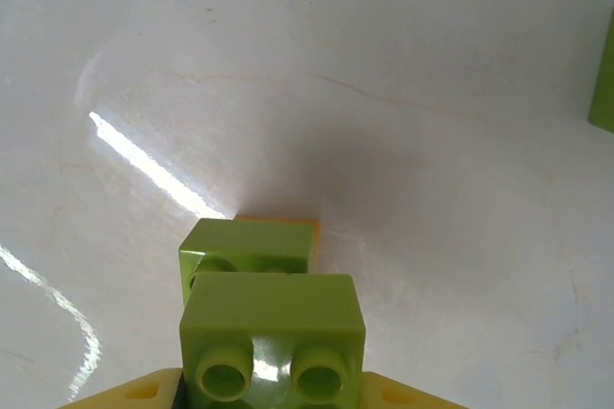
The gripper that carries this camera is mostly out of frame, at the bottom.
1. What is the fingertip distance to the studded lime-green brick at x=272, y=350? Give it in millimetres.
20 millimeters
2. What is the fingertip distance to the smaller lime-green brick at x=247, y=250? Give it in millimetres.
36 millimeters
